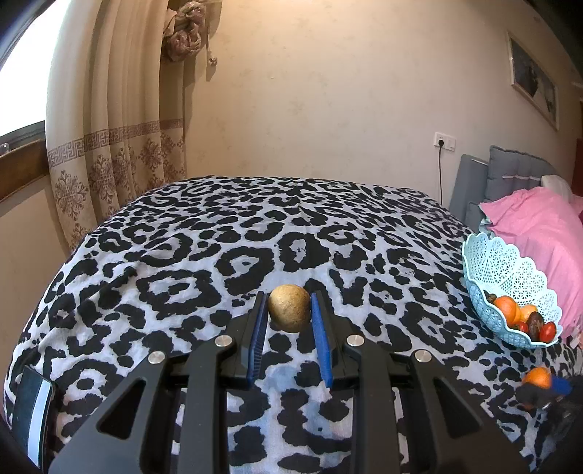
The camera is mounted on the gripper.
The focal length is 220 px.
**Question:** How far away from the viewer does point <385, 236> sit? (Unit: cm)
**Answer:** Around 33.1 cm

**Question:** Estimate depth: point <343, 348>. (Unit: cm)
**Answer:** Around 7.2 cm

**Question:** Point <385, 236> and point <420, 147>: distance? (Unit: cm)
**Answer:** Around 112.1 cm

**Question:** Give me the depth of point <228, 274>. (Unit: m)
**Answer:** Around 0.249 m

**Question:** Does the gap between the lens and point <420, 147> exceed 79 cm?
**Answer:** Yep

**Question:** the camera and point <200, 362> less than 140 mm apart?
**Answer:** Yep

